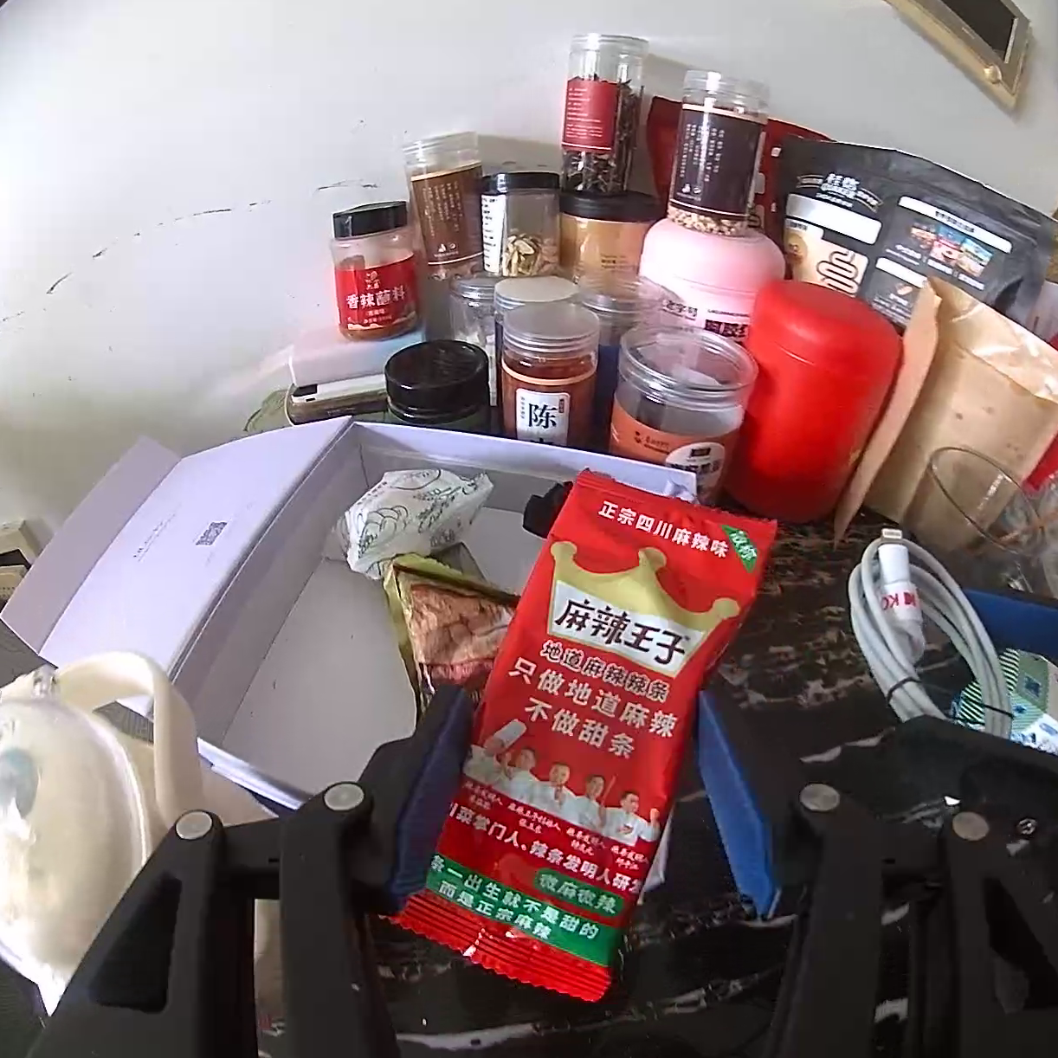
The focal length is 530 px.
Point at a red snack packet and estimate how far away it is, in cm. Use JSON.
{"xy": [600, 710], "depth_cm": 10.8}
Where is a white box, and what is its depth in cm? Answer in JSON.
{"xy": [184, 545], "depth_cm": 28.5}
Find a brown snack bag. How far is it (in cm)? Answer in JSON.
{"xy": [457, 628], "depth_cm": 25.3}
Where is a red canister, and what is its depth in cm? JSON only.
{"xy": [821, 398], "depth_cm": 32.8}
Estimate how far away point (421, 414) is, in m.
0.37
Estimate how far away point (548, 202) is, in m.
0.37
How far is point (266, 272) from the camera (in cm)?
40.7
